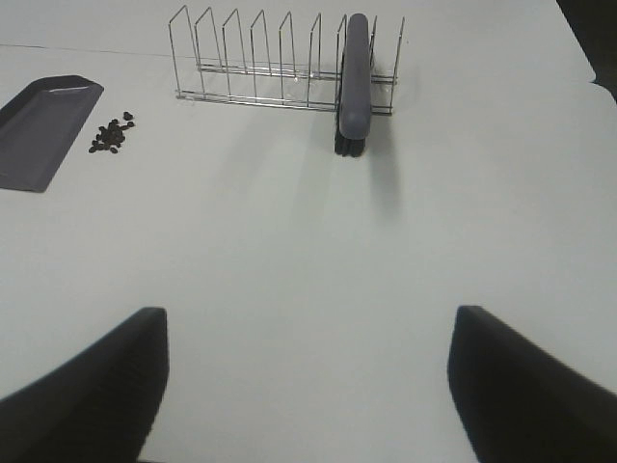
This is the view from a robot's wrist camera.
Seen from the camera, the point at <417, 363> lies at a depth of 39.5 centimeters.
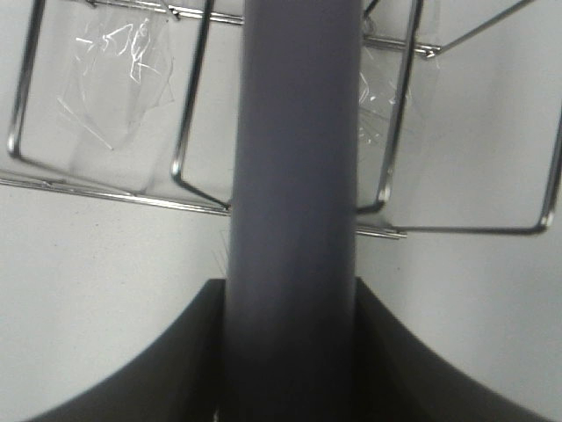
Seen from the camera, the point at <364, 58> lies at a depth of 20.0 centimeters.
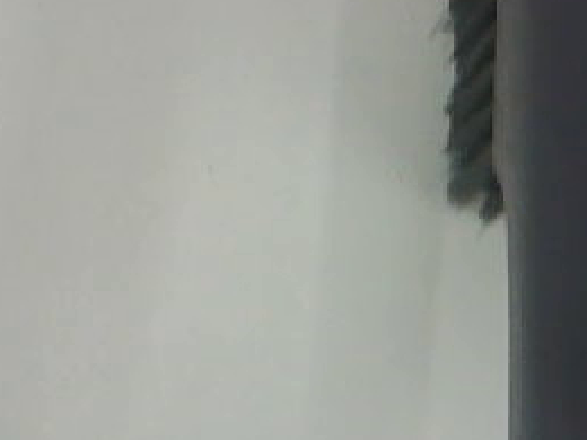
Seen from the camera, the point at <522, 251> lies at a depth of 20.8 centimeters.
